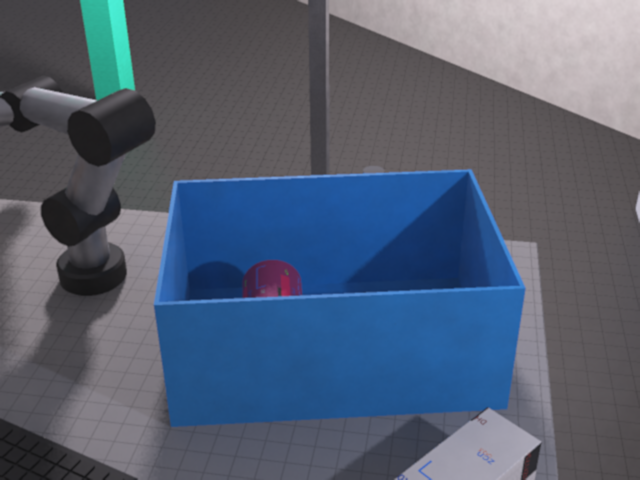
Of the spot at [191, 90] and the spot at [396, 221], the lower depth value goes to the spot at [396, 221].
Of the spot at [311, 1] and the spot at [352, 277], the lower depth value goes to the spot at [352, 277].
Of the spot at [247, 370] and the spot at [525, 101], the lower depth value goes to the spot at [247, 370].
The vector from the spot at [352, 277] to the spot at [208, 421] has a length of 31.6 cm.
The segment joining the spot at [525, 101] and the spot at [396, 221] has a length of 283.8 cm.
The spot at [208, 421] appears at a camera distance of 94.5 cm.
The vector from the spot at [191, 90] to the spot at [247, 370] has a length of 315.7 cm.
